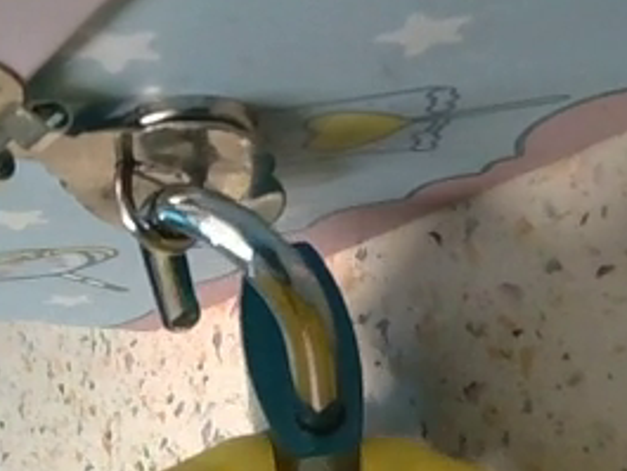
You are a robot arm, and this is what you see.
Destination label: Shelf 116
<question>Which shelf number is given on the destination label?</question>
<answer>The destination label gives shelf number 116.</answer>
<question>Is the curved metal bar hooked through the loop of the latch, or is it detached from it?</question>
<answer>The curved metal bar is hooked through the loop of the latch.</answer>
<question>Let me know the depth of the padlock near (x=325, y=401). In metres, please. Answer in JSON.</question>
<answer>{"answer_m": 0.088}</answer>
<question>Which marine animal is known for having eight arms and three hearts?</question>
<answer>The octopus is known for having eight arms and three hearts.</answer>
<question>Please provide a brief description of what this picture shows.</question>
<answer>The picture shows a close view of a shiny metal latch on a pale blue and pink surface decorated with stars, with a curved metal shackle hooked through it above a speckled surface.</answer>
